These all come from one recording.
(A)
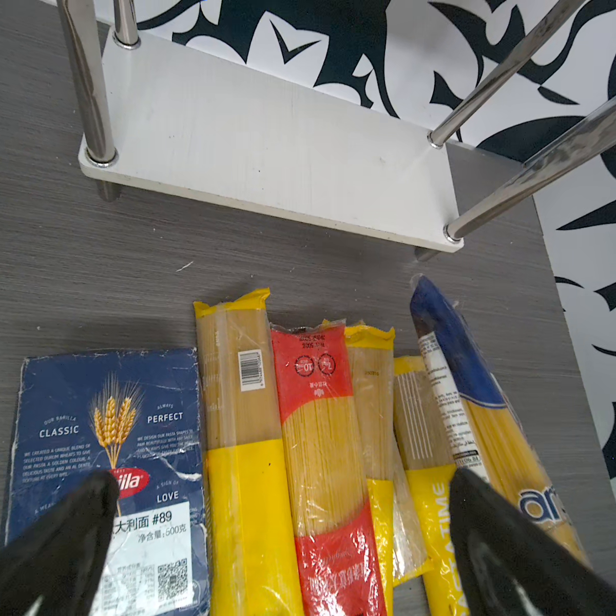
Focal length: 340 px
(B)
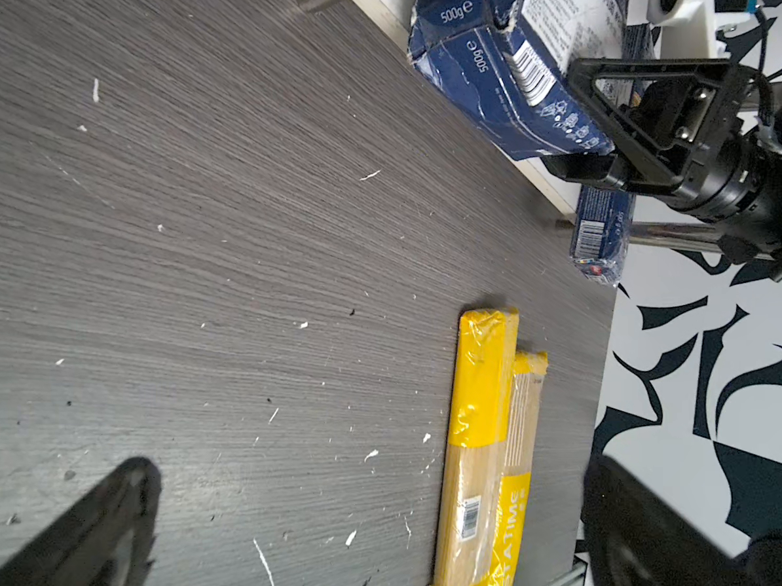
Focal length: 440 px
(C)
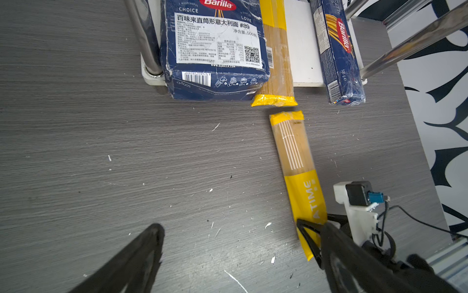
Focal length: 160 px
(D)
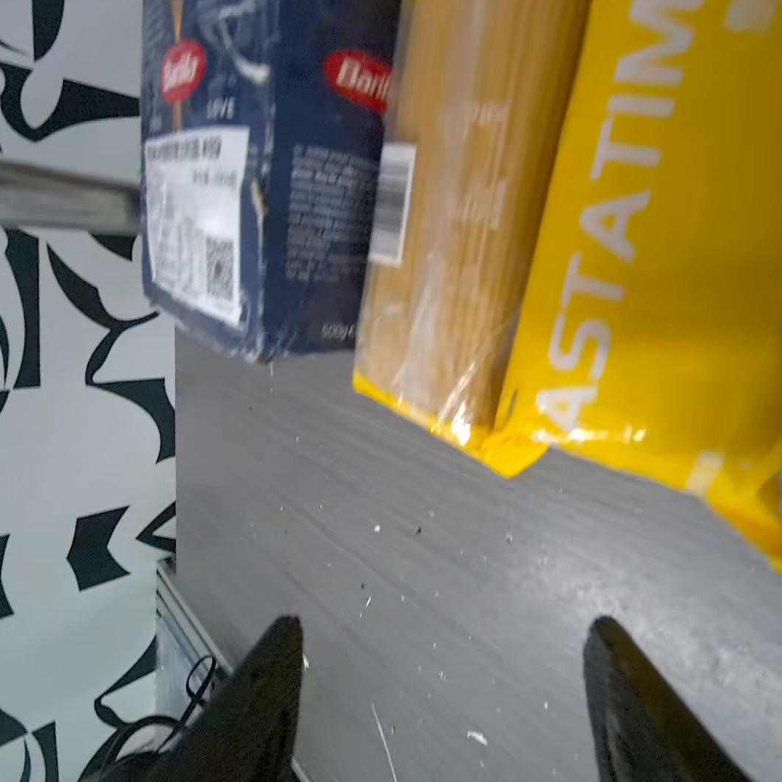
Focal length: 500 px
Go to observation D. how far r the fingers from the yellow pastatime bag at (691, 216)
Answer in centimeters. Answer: 9.5cm in a straight line.
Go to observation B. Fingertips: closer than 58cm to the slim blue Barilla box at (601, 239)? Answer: yes
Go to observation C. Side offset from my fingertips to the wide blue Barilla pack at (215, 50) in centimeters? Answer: For the wide blue Barilla pack at (215, 50): 3.0cm left.
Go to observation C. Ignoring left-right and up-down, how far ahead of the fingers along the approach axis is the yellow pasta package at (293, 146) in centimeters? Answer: I'd say 23.2cm.
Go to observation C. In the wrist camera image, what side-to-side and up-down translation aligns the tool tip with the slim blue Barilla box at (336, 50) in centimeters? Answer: Needs 20.8cm right and 9.1cm up to point at the slim blue Barilla box at (336, 50).
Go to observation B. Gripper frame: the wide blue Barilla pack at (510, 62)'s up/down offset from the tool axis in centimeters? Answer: Nudge it 6.2cm up.
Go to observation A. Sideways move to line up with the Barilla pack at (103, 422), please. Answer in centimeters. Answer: About 13.7cm left.
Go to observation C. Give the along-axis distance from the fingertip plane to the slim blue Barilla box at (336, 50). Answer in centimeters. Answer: 32.8cm in the pointing direction.
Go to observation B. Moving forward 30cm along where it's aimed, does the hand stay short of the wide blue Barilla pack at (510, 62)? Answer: no
